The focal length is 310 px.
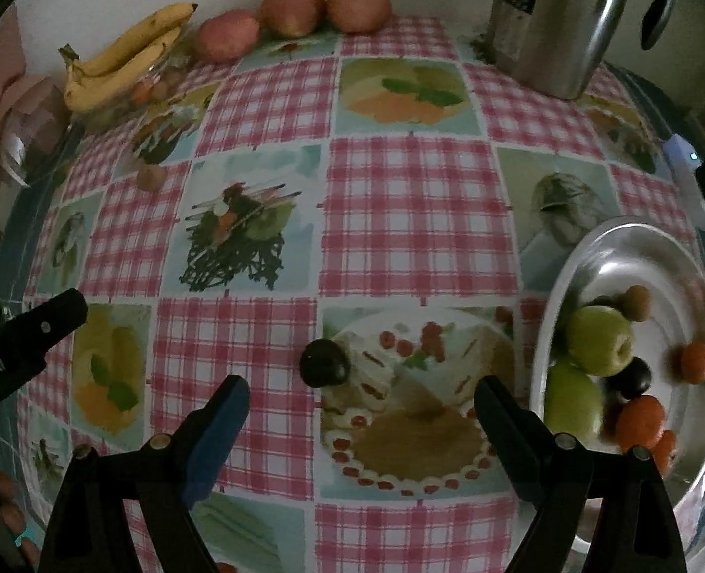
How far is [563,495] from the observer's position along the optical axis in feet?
0.147

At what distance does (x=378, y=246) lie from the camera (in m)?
0.184

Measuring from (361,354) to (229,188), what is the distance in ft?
0.510

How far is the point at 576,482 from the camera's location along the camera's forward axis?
4.7 centimetres

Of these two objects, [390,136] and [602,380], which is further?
[390,136]

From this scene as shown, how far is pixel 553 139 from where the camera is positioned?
0.195 metres

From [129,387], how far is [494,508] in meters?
0.263

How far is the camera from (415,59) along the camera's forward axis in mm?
235

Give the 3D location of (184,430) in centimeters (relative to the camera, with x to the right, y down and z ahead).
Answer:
(-5.0, 4.2, 7.2)

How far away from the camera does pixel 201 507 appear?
14.5cm

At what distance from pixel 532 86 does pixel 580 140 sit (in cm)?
7.5

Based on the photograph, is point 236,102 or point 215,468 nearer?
point 215,468

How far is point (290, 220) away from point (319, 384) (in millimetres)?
107

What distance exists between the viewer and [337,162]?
205 millimetres

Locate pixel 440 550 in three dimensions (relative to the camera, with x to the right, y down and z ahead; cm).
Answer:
(5.2, 15.8, 12.5)

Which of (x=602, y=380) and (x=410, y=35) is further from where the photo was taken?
(x=410, y=35)

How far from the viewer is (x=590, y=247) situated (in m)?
0.137

